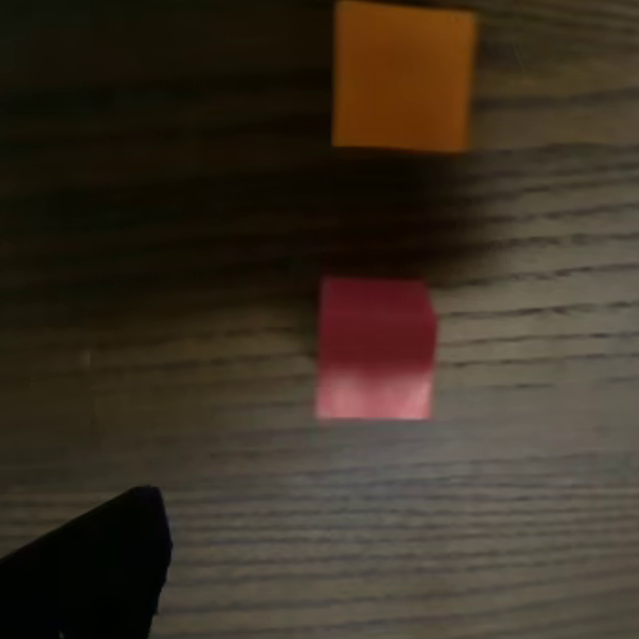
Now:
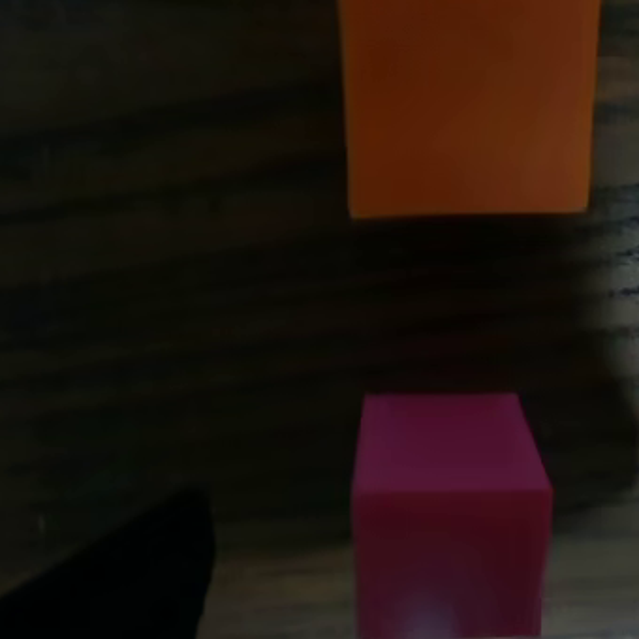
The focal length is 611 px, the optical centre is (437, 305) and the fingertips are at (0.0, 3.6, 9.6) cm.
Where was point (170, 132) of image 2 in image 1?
[210, 92]
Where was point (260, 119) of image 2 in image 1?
[270, 90]
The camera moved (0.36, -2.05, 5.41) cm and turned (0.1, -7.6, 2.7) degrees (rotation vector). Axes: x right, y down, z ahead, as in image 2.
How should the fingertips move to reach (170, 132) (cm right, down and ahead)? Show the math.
Match in image 1: (210, 92)
Lens distortion: small
Without the rotation = (210, 92) rotated by (-0.1, 7.6, -2.7) degrees = (289, 110)
Parallax in x = 289 - 170 = 119 px
Pixels from centre = 289 - 437 = -148 px
Depth = (focal length * move right - pixels from centre * move ahead) / parallax = (611 * 0.36 - (-148) * 5.41) / 119 = (219.96 - (-800.68)) / 119 = 1020.64 / 119 = 8.6 cm
Right of the camera = (x - centre x) * depth / focal length = (170 - 437) * 8.6 / 611 = -3.8 cm
Down from the camera = (y - centre y) * depth / focal length = (132 - 305) * 8.6 / 611 = -2.4 cm
From the fingertips = (right, down, depth) - fingertips = (-3.8, -2.4, 8.6) - (0.0, 3.6, 9.6) = (-3.8, -6.0, -1.0) cm
If I closed now, would that point be between the fingertips? no
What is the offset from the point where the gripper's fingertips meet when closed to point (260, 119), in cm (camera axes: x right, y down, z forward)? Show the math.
Match in image 1: (270, 90)
Lens distortion: small
Without the rotation = (270, 90) rotated by (-0.1, 7.6, -2.7) degrees = (345, 103)
Parallax in x = 345 - 260 = 85 px
Pixels from centre = 345 - 437 = -92 px
Depth = (focal length * move right - pixels from centre * move ahead) / parallax = (611 * 0.36 - (-92) * 5.41) / 85 = (219.96 - (-497.72)) / 85 = 717.68 / 85 = 8.4 cm
Right of the camera = (x - centre x) * depth / focal length = (260 - 437) * 8.4 / 611 = -2.4 cm
Down from the camera = (y - centre y) * depth / focal length = (119 - 305) * 8.4 / 611 = -2.6 cm
From the fingertips = (right, down, depth) - fingertips = (-2.4, -2.6, 8.4) - (0.0, 3.6, 9.6) = (-2.4, -6.2, -1.2) cm
If I closed now, would that point be between the fingertips? no
